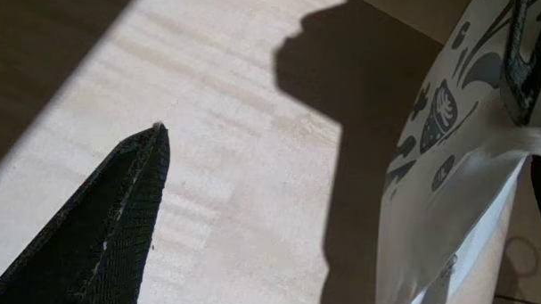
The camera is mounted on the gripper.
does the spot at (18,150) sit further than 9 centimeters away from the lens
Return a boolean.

true

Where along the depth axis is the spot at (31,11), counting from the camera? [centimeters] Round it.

24 centimeters

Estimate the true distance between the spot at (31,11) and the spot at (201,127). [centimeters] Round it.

8 centimeters

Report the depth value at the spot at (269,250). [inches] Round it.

9 inches

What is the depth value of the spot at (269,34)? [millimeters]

267 millimeters

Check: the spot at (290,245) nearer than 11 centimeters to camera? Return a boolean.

false

